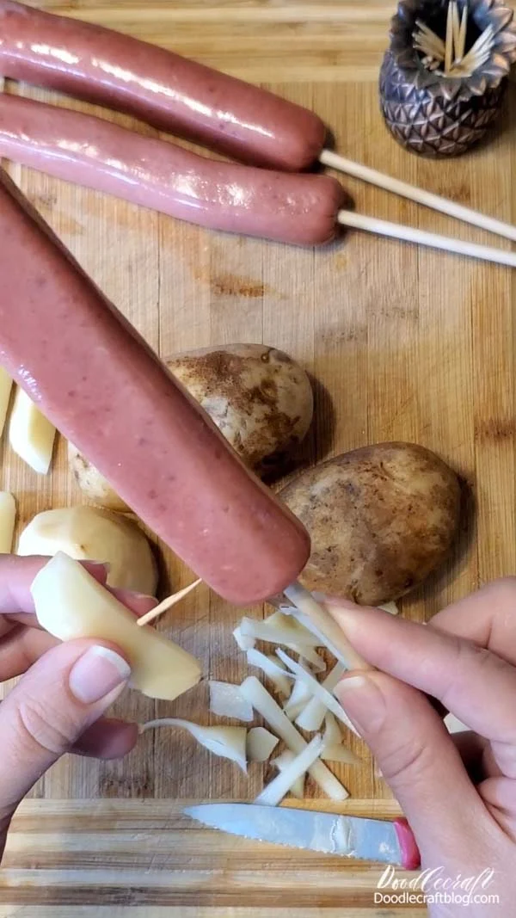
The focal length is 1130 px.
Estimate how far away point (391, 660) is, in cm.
36.6
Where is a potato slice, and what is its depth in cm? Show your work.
Pixel: (109, 624)
Opposite edges: (38, 574), (190, 687)
Span in pixels = sqrt((190 - 38)^2 + (687 - 574)^2) = 189 px
Real span: about 6.2 cm
Distance = focal length * real span / span in pixels = 1130 * 6.2 / 189 = 37.1 cm
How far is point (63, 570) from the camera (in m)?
0.364
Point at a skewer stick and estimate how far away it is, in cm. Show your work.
Pixel: (325, 625)
Opposite edges: (291, 585), (364, 668)
Span in pixels = sqrt((364 - 291)^2 + (668 - 585)^2) = 111 px
Real span: about 3.6 cm
Distance = focal length * real span / span in pixels = 1130 * 3.6 / 111 = 36.6 cm
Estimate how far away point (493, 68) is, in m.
0.451
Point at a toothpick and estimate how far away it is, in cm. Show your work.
Pixel: (166, 604)
Opposite edges: (137, 625), (201, 580)
Span in pixels = sqrt((201 - 137)^2 + (625 - 580)^2) = 78 px
Real span: about 2.5 cm
Distance = focal length * real span / span in pixels = 1130 * 2.5 / 78 = 36.2 cm
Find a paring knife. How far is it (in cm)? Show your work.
Pixel: (314, 831)
Opposite edges: (184, 810), (417, 847)
Span in pixels = sqrt((417 - 184)^2 + (847 - 810)^2) = 236 px
Real span: about 9.7 cm
Distance = focal length * real span / span in pixels = 1130 * 9.7 / 236 = 46.4 cm
